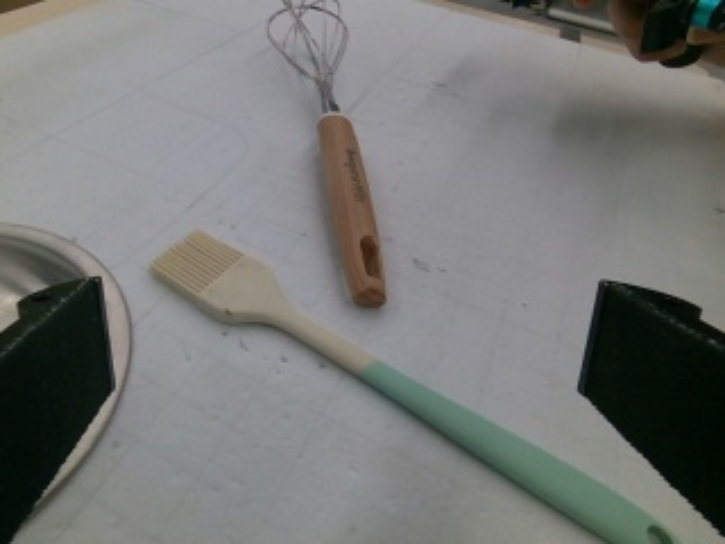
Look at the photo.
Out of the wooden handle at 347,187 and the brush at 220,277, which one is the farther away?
wooden handle
